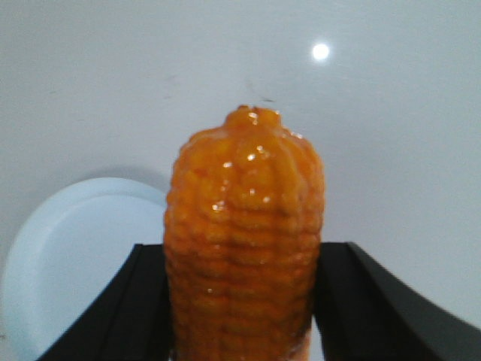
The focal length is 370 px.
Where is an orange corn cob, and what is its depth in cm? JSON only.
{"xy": [246, 195], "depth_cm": 8.7}
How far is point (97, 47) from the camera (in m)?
0.352
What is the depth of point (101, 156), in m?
0.332
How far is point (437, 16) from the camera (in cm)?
30.0
